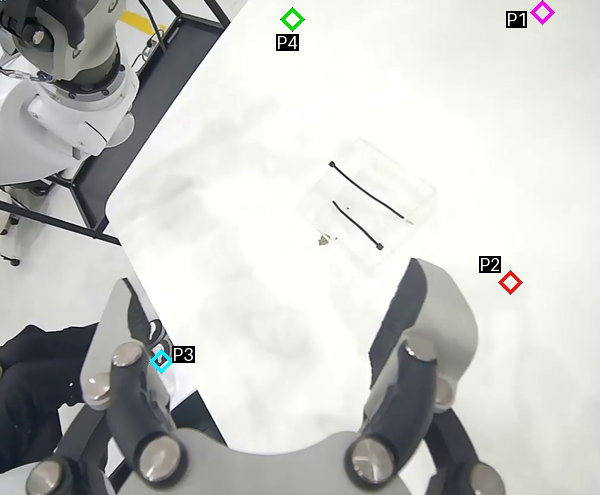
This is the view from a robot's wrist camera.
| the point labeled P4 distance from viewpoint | 43.2 centimetres |
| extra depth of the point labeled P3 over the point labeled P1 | 75.8 centimetres |
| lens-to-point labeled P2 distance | 24.1 centimetres |
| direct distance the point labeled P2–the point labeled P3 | 112.8 centimetres |
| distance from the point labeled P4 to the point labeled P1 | 32.1 centimetres |
